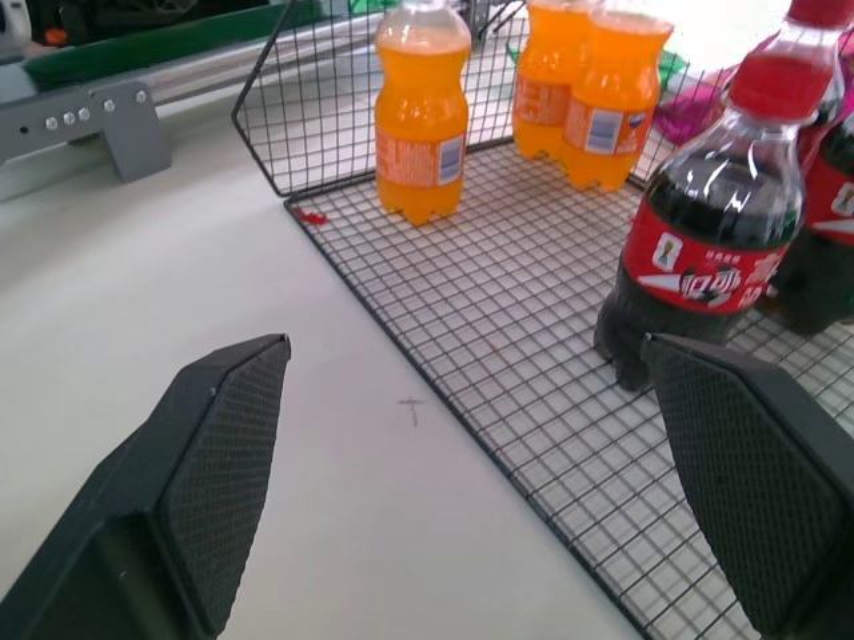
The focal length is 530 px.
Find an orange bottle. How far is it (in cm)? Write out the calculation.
Pixel: (615, 92)
Opposite edges: (573, 92), (652, 110)
Apparent size = √((652 − 573)² + (110 − 92)²) = 81 px
Physical size ≈ 5.8 cm
Depth = focal length × physical size ÷ apparent size = 530 × 5.8 ÷ 81 = 38.0 cm
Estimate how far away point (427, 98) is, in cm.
32.4
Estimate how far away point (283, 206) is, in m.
0.398
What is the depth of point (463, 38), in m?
0.321
